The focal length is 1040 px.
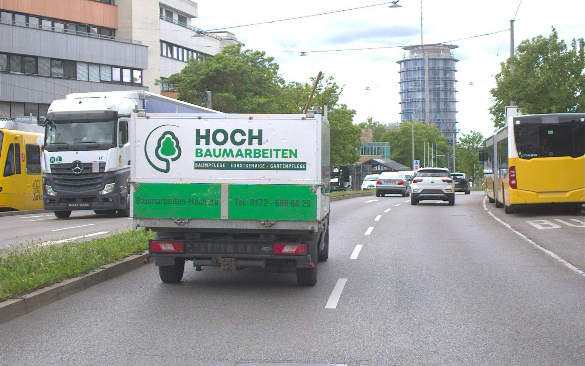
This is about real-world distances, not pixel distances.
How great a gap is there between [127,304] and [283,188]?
6.83ft

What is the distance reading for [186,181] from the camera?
11.3 meters

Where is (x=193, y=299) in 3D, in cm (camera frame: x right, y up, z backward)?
(-109, -136, -1182)

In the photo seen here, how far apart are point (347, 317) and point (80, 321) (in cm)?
265

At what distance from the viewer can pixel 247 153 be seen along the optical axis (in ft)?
36.9

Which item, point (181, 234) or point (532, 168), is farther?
point (532, 168)

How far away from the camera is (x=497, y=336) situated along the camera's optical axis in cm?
961

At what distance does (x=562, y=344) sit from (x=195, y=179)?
4252mm

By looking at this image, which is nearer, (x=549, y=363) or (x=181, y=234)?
(x=549, y=363)

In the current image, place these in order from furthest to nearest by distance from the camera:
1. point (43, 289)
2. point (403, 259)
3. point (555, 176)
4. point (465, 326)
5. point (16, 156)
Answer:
point (16, 156) > point (555, 176) > point (403, 259) > point (43, 289) > point (465, 326)

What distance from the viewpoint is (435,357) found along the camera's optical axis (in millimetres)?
8554

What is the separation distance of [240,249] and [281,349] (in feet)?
10.1

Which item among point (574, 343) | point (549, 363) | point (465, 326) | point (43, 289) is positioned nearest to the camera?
point (549, 363)

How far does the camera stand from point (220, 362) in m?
8.21

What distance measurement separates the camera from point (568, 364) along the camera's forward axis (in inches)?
328

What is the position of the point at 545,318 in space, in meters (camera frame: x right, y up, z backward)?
(2.65, -1.44, -10.84)

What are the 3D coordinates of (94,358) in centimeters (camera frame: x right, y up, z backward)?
(-156, -142, -832)

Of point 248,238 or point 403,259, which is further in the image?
point 403,259

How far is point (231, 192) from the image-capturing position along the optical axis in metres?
11.2

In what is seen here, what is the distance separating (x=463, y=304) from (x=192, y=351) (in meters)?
4.25

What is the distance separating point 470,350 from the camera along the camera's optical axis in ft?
29.4

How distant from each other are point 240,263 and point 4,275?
2.55 m

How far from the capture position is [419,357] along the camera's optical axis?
861cm
